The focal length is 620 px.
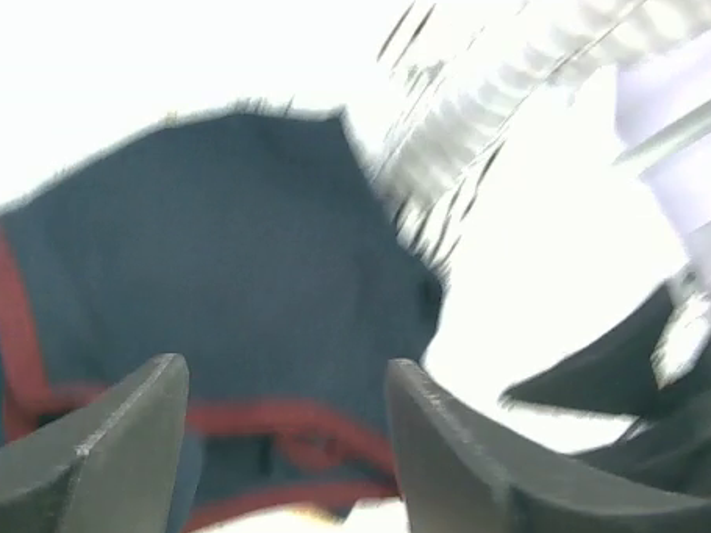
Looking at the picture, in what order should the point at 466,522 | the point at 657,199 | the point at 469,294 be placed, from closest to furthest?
the point at 466,522 → the point at 469,294 → the point at 657,199

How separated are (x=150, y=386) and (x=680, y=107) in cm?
70.7

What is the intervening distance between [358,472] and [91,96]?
339 millimetres

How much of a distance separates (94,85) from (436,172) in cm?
26.7

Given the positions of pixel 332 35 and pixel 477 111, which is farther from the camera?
pixel 332 35

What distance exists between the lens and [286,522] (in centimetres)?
41.3

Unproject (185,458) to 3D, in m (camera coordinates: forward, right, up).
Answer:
(0.271, -0.078, -0.088)

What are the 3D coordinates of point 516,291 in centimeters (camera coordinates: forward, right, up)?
(57.8, 14.5, -2.4)

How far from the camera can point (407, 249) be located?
1.491ft

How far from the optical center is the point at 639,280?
2.168 feet

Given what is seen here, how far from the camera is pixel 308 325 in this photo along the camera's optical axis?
408mm

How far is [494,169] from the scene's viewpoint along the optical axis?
61.6 centimetres

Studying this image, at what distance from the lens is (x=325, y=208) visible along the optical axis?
441 millimetres

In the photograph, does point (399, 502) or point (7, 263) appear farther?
point (399, 502)

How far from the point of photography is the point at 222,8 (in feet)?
1.74

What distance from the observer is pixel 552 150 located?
0.66 metres

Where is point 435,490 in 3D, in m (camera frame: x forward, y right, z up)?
(0.106, 0.014, -0.039)

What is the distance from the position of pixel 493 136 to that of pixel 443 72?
7.73 inches

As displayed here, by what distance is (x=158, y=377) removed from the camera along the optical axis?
4.88 inches

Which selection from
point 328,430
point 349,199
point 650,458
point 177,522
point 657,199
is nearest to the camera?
point 177,522

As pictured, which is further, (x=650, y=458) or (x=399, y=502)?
(x=399, y=502)

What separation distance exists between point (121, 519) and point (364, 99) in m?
0.51

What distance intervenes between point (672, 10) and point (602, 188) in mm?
327
